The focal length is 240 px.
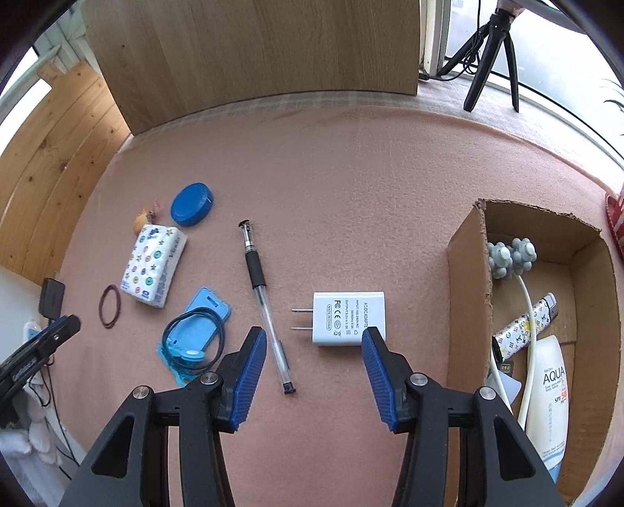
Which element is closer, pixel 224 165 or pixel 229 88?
pixel 224 165

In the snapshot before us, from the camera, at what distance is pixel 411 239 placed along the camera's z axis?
0.604 ft

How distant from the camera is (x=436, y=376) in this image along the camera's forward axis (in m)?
0.146

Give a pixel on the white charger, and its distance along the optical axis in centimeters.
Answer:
(349, 317), 14.9 centimeters

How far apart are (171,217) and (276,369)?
183 millimetres

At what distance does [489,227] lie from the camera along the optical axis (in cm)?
13.9

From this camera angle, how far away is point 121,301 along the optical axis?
206 mm

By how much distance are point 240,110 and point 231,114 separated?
0.046 feet

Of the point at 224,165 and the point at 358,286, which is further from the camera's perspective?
the point at 224,165

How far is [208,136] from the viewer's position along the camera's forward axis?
0.911 feet

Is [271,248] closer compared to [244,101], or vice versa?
[271,248]

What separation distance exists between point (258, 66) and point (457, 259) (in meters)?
0.357

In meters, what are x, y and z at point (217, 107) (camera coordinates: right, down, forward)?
(-0.161, -0.272, 0.311)

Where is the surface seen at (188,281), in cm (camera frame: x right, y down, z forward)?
(-11.5, 1.1, 20.0)

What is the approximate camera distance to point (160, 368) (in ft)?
0.574

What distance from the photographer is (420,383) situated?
7.1 centimetres

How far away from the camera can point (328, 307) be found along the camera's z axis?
0.500 ft

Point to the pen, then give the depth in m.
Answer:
(265, 307), 0.176 m

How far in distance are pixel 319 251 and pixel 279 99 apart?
261mm
